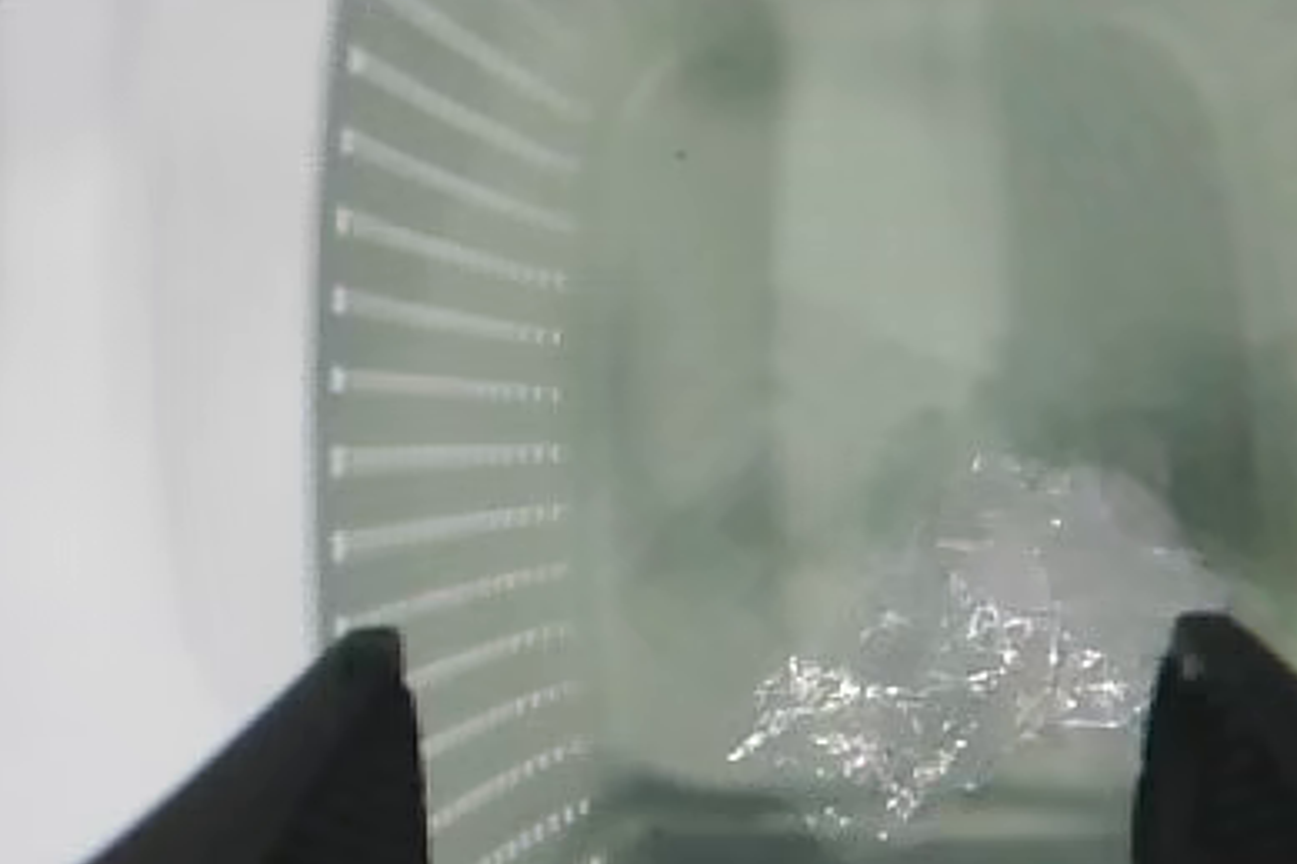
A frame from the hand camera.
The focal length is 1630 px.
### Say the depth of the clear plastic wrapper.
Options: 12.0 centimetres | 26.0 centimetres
26.0 centimetres

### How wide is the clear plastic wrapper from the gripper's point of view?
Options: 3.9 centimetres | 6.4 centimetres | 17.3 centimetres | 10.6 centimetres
3.9 centimetres

